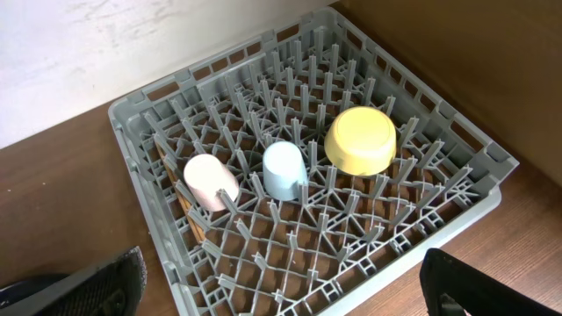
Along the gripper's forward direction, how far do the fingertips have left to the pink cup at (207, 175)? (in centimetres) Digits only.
29.5
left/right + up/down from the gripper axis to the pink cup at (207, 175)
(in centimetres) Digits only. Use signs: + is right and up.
-10.5, -12.6
